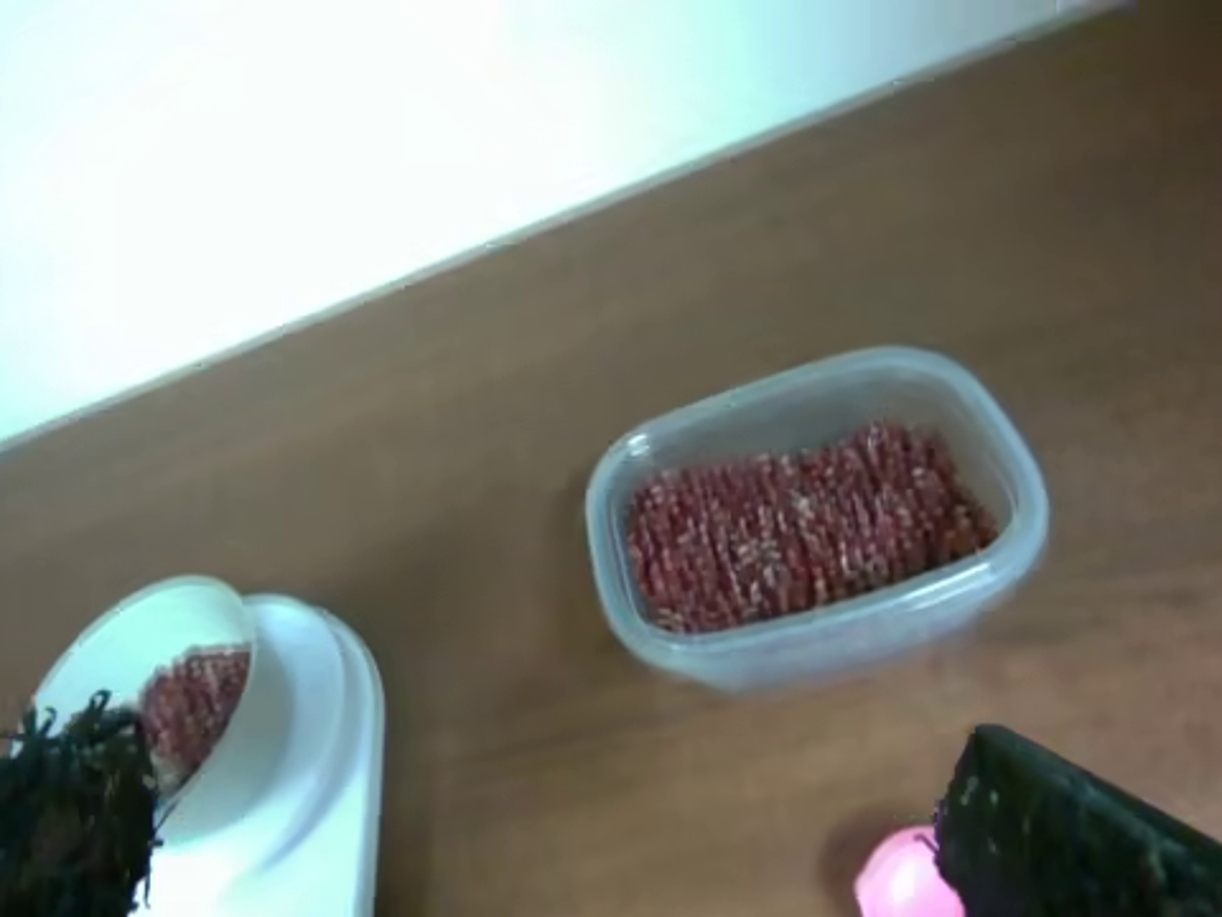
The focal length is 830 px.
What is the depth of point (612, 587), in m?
0.313
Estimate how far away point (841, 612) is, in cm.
27.6
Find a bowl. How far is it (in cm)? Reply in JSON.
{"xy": [808, 406], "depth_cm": 35.0}
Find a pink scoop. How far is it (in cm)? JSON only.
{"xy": [899, 867], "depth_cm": 27.1}
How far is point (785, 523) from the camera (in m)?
0.340
